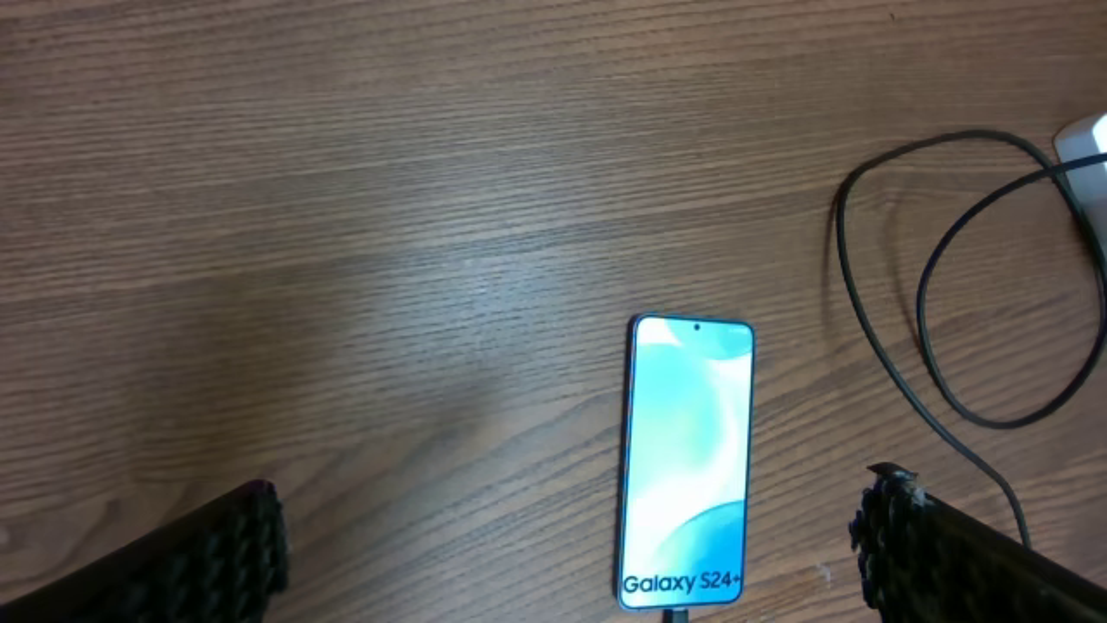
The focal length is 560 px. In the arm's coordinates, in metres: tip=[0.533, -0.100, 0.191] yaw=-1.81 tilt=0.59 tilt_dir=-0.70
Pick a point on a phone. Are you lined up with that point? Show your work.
Phone: at (689, 362)
Where the gripper would land: (441, 401)
Offset right in the picture ≈ 0.132 m
Offset up in the picture ≈ 0.020 m
Picture right, in the arm's axes = (cos(yaw), sin(yaw)) = (cos(-1.81), sin(-1.81)) = (-0.237, -0.972)
Picture up, in the arm's axes = (-sin(yaw), cos(yaw)) = (0.972, -0.237)
Move = offset right * picture right + offset up * picture up = 0.132 * (-0.237, -0.972) + 0.020 * (0.972, -0.237) = (-0.012, -0.133) m
New position = tip + move = (0.533, -0.100) + (-0.012, -0.133) = (0.521, -0.233) m
Distance to move = sqrt((-0.012)^2 + (-0.133)^2) = 0.134 m
Lined up (within 0.02 m)? 0.134 >= 0.02, so no
